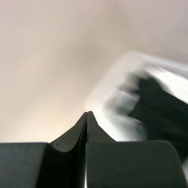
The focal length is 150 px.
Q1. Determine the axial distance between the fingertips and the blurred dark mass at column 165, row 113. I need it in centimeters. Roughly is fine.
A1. 12 centimeters.

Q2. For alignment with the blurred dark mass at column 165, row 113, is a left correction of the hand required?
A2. No.

